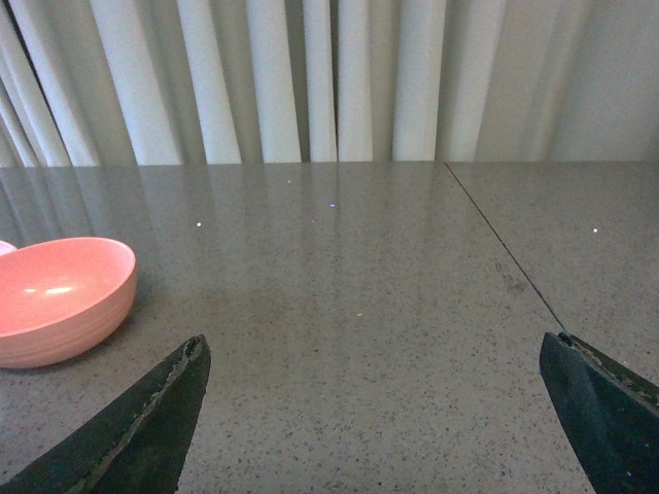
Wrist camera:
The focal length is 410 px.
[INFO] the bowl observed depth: 14.4 in
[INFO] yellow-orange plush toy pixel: Not in view
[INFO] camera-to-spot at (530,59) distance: 25.9 in
